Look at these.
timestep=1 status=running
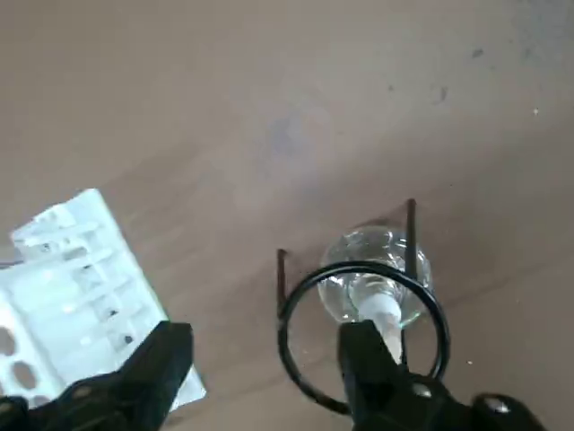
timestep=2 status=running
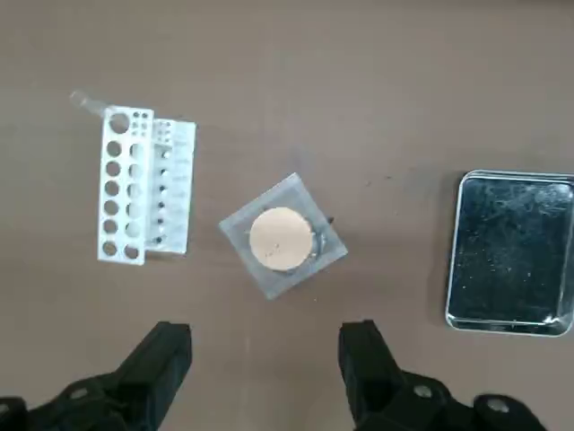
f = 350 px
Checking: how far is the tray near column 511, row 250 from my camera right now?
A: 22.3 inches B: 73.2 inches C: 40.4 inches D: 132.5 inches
A
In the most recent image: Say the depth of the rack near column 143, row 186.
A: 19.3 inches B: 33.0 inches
A
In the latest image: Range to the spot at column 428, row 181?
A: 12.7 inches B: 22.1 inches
B
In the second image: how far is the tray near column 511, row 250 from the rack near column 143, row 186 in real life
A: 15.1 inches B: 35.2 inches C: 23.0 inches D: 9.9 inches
C
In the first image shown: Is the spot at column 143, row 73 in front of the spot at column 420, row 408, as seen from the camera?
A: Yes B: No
B
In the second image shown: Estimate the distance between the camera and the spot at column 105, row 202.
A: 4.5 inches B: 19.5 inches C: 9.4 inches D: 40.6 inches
B
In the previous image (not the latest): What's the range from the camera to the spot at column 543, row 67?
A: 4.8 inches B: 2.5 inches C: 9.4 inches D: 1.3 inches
C
